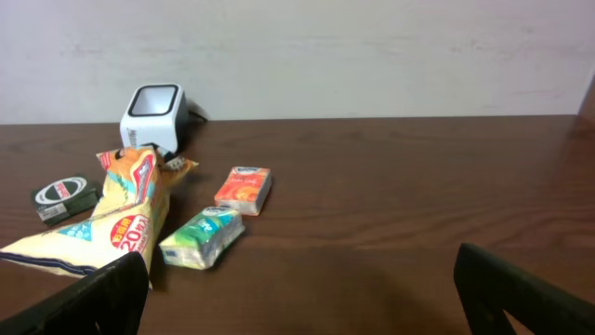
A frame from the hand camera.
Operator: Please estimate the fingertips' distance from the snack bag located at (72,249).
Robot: Roughly 0.255m
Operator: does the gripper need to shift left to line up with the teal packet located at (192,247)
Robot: Yes
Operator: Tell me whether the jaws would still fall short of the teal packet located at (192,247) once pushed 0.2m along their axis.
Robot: No
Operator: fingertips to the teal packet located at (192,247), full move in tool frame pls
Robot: Left by 0.096m, then down by 0.113m, then forward by 0.151m
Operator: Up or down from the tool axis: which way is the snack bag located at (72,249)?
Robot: Down
